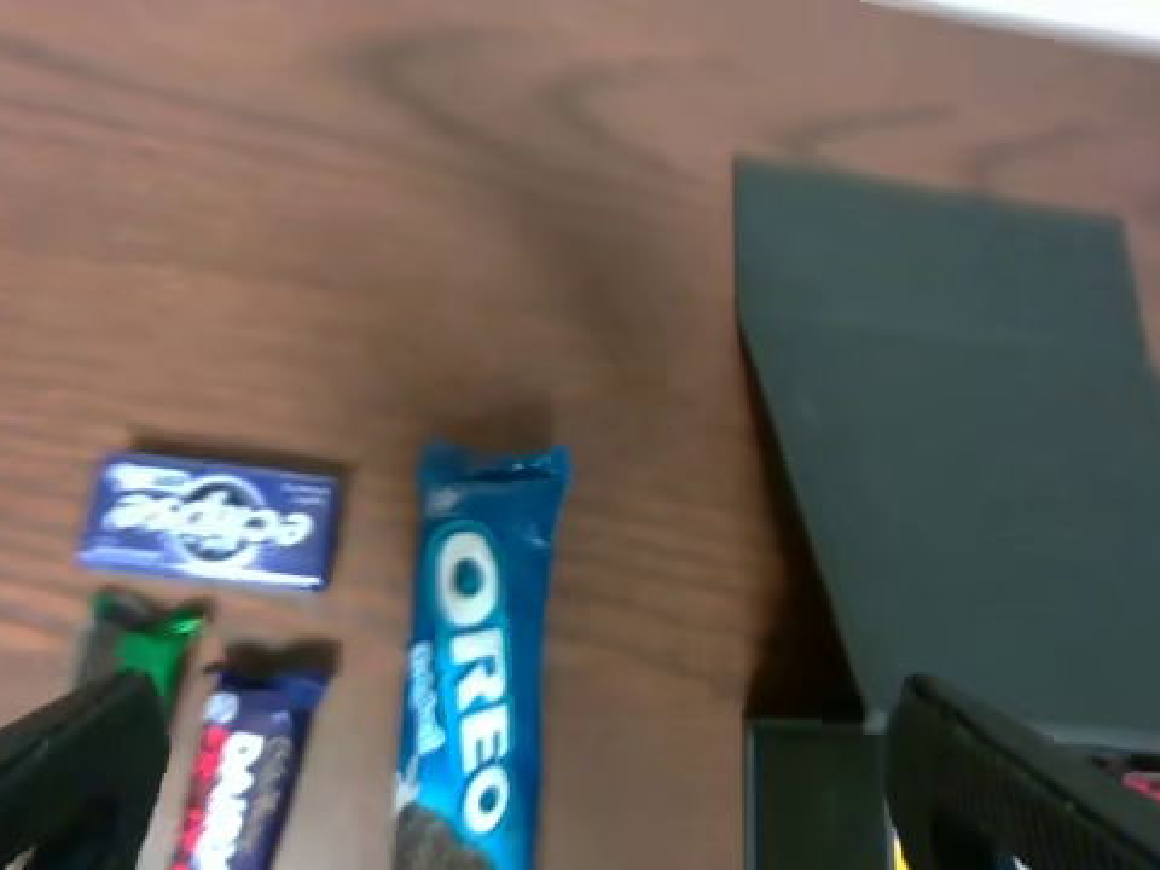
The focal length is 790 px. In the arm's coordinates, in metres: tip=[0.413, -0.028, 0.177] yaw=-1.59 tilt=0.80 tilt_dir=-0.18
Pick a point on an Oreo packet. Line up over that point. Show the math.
Oreo packet: at (467, 781)
Spot straight below the gripper: (432, 707)
Error right in the picture ≈ 0.011 m
Error up in the picture ≈ -0.020 m
Picture right, in the arm's axes = (cos(yaw), sin(yaw)) = (cos(-1.59), sin(-1.59)) = (-0.019, -1.000)
Picture up, in the arm's axes = (-sin(yaw), cos(yaw)) = (1.000, -0.019)
Move = error right * picture right + error up * picture up = 0.011 * (-0.019, -1.000) + (-0.020) * (1.000, -0.019) = (-0.020, -0.011) m
New position = tip + move = (0.413, -0.028) + (-0.020, -0.011) = (0.393, -0.039) m
Length of the move = sqrt((-0.020)^2 + (-0.011)^2) = 0.023 m
Lined up already (within 0.02 m)? 0.023 >= 0.02, so no
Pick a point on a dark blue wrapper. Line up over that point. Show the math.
Dark blue wrapper: at (257, 714)
Spot straight below the gripper: (432, 707)
Error right in the picture ≈ -0.052 m
Error up in the picture ≈ -0.003 m
Picture right, in the arm's axes = (cos(yaw), sin(yaw)) = (cos(-1.59), sin(-1.59)) = (-0.019, -1.000)
Picture up, in the arm's axes = (-sin(yaw), cos(yaw)) = (1.000, -0.019)
Move = error right * picture right + error up * picture up = -0.052 * (-0.019, -1.000) + (-0.003) * (1.000, -0.019) = (-0.002, 0.052) m
New position = tip + move = (0.413, -0.028) + (-0.002, 0.052) = (0.411, 0.024) m
Length of the move = sqrt((-0.002)^2 + 0.052^2) = 0.052 m
Lined up already (within 0.02 m)? 0.052 >= 0.02, so no
